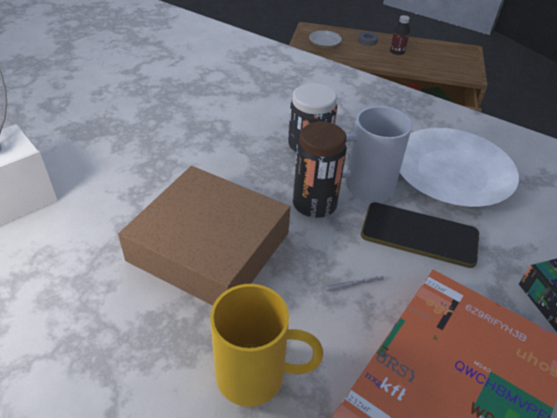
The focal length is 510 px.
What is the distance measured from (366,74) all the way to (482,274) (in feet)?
1.648

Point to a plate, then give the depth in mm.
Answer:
[458, 167], 803 mm

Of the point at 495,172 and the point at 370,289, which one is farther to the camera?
the point at 495,172

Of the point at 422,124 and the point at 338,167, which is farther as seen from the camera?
the point at 422,124

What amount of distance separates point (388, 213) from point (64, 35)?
794 millimetres

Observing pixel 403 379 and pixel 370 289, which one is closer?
pixel 403 379

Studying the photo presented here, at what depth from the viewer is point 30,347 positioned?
0.557 meters

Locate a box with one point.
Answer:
(205, 234)

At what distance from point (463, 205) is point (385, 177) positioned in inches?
4.64

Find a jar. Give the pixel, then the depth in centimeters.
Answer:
[319,169], 64.7 centimeters

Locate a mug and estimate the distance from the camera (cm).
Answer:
[376, 152], 68.6 cm

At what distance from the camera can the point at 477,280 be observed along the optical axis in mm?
649

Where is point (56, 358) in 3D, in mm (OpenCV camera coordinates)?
(-240, 162, 549)

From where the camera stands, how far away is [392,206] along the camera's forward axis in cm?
74.1

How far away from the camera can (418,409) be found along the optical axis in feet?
1.615

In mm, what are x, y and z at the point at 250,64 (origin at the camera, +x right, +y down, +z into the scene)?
(-55, -288, 1015)

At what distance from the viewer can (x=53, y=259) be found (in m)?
0.645

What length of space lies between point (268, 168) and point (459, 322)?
36.3 centimetres

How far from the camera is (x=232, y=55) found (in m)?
1.039

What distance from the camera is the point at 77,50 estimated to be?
3.372 ft

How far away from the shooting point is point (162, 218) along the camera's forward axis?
2.069 ft
